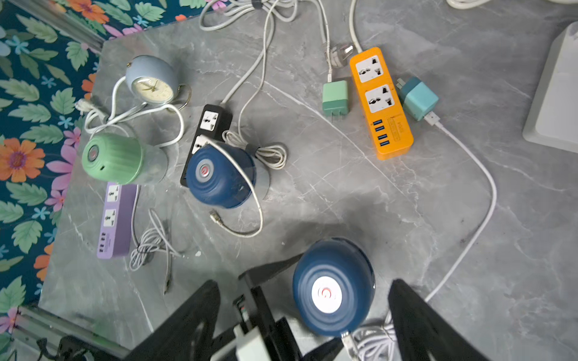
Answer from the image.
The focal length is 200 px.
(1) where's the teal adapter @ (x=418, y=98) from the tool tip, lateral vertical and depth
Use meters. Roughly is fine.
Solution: 0.16 metres right / 0.05 metres up / 0.23 metres forward
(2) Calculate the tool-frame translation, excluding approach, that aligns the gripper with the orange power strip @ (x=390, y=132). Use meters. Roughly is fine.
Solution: 0.13 metres right / 0.01 metres up
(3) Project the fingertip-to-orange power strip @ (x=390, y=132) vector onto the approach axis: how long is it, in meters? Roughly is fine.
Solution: 0.22 metres
